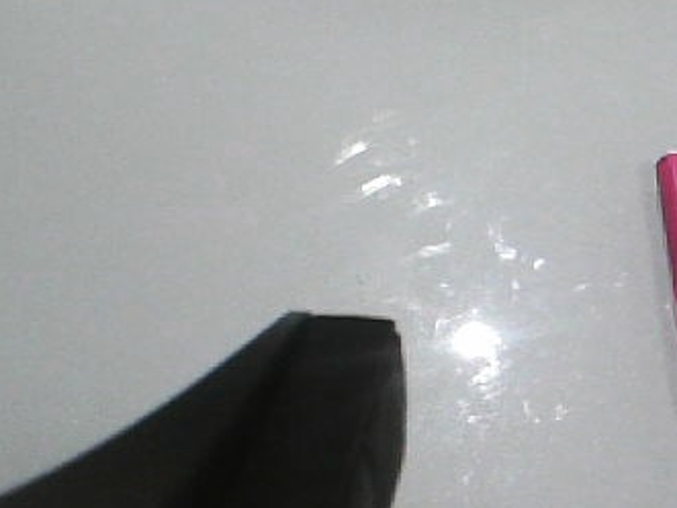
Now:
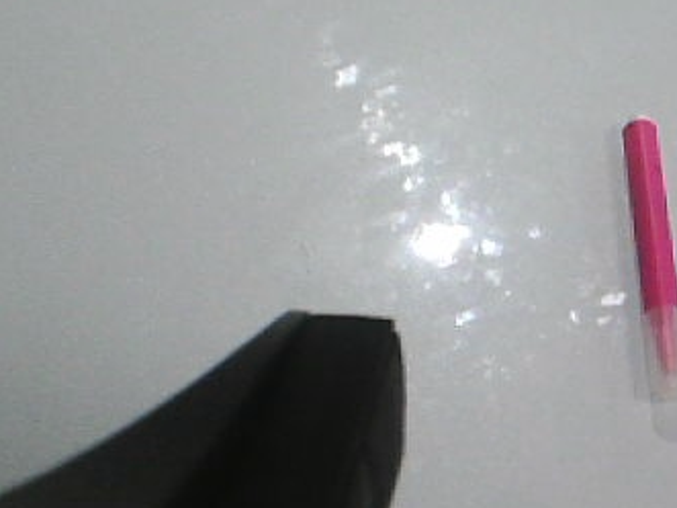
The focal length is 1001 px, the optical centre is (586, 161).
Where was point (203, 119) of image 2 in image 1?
[260, 162]
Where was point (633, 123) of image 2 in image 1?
[665, 158]
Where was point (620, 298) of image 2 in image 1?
[657, 318]
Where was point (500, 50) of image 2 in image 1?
[536, 94]
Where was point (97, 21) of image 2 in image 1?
[162, 76]
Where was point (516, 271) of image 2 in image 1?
[556, 296]
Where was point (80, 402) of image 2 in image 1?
hidden
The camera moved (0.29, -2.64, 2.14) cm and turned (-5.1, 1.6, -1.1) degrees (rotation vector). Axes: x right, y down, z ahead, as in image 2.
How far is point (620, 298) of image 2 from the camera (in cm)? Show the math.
In image 1: (657, 318)
Lens distortion: small
Without the rotation = (657, 318) rotated by (5.1, -1.6, 1.1) degrees = (626, 229)
Disparity in y = 229 - 298 = -69 px
Pixels from centre = 229 - 161 = 68 px
Depth = (focal length × move down - pixels from centre × move ahead) / disparity = (1001 × (-2.64) - 68 × 2.14) / (-69) = (-2642.64 - 145.52) / (-69) = -2788.16 / (-69) = 40.4 cm
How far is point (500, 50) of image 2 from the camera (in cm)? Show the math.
In image 1: (536, 94)
Lens distortion: small
Without the rotation = (536, 94) rotated by (5.1, -1.6, 1.1) degrees = (509, 2)
Disparity in y = 2 - 50 = -48 px
Pixels from centre = 2 - 161 = -159 px
Depth = (focal length × move down - pixels from centre × move ahead) / disparity = (1001 × (-2.64) - (-159) × 2.14) / (-48) = (-2642.64 - (-340.26)) / (-48) = -2302.38 / (-48) = 48.0 cm
